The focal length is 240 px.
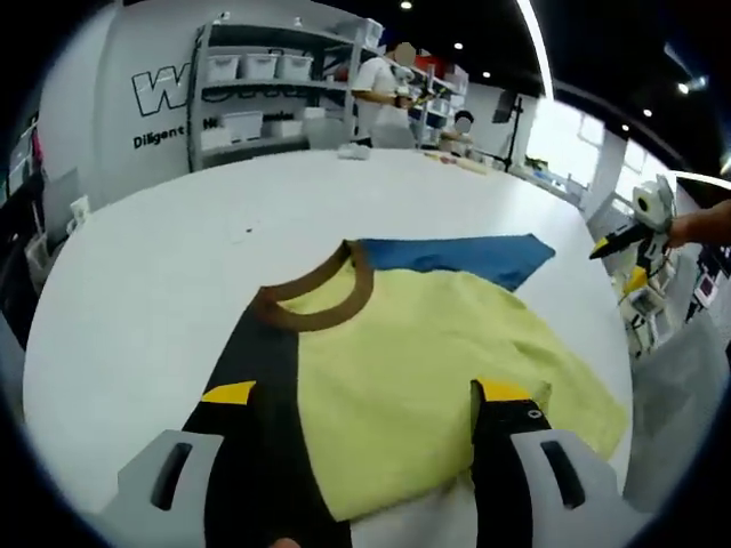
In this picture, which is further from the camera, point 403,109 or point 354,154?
point 403,109

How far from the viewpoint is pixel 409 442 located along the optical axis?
12.5 cm

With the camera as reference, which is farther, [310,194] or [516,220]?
[516,220]

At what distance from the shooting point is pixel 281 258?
279 mm

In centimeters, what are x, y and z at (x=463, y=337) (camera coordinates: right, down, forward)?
(8.6, 5.9, 20.7)

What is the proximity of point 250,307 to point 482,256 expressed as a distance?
0.323m

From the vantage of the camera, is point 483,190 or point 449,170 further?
point 449,170

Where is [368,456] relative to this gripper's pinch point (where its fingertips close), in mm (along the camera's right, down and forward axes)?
(1, 57, -11)

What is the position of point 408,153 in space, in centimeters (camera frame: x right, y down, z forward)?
(21.9, -68.8, 126.0)

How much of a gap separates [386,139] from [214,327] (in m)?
1.497

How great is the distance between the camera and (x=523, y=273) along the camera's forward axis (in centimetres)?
32.7

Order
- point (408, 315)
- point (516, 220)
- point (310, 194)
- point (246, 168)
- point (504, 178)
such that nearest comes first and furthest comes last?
point (408, 315), point (310, 194), point (516, 220), point (246, 168), point (504, 178)

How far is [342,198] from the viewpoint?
0.472 m

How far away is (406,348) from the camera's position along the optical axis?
190 millimetres

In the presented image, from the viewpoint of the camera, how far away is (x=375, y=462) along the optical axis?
4.34 inches

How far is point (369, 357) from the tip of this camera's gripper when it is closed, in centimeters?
5.5

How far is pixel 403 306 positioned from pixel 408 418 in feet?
0.367

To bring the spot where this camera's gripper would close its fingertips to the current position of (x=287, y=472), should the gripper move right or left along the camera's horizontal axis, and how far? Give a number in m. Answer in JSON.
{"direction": "left", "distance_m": 0.042}

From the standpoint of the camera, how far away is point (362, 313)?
0.218 meters

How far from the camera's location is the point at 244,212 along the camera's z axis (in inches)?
14.74

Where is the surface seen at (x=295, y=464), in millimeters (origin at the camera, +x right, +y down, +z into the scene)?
(-42, 107, 100)

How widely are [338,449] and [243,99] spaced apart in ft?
9.029

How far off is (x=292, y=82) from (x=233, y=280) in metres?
2.109

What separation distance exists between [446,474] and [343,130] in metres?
2.469

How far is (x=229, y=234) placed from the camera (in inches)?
12.24

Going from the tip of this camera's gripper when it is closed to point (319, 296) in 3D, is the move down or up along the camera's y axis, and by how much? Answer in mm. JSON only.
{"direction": "up", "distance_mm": 29}

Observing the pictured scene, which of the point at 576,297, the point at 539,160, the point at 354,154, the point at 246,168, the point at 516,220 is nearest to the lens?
the point at 576,297
